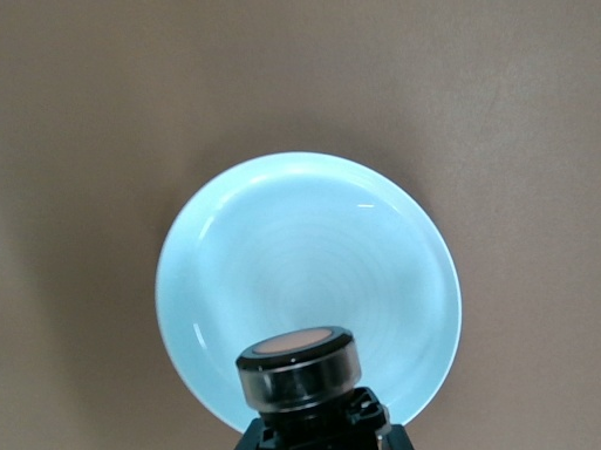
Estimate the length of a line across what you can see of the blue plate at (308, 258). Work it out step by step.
Physical size ≈ 18.2 cm
Opposite edges: (155, 298), (459, 281)
Apparent size = √((459 - 155)² + (298 - 281)²) = 304 px
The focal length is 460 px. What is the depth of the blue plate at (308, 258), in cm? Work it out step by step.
Distance = focal length × physical size / apparent size = 460 × 18.2 / 304 = 27.5 cm
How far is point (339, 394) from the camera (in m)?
0.135
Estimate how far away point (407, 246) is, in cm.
26.1
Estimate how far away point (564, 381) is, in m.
0.278
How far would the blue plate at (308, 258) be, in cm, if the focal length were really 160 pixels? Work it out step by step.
Distance = focal length × physical size / apparent size = 160 × 18.2 / 304 = 9.6 cm
